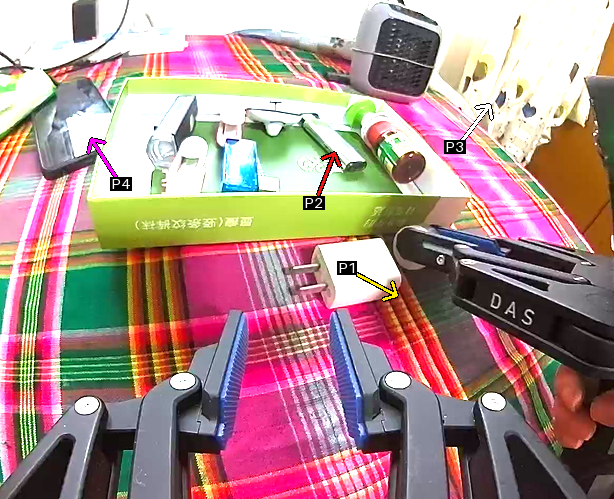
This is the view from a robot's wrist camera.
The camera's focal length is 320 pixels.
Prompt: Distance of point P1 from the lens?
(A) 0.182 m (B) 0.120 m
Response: A

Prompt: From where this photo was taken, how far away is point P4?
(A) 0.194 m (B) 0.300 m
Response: A

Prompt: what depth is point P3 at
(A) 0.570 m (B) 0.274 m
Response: A

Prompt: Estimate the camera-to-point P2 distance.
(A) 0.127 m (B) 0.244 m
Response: B

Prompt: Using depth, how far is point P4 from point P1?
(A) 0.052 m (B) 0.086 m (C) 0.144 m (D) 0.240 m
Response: D

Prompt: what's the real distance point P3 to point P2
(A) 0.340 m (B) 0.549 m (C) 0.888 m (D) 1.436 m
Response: B

